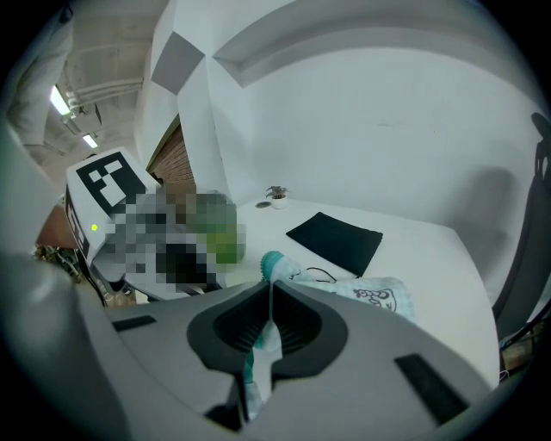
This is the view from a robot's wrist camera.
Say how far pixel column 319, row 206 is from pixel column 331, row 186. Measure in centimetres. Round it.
11cm.
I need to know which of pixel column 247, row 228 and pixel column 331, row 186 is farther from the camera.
Pixel column 331, row 186.
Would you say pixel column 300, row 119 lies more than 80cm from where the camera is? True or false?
False.
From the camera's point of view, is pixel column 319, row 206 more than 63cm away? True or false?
False.
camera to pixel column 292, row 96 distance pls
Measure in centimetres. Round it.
40cm.
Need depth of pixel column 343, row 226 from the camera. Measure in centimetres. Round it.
32cm.
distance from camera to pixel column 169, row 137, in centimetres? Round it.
115cm.
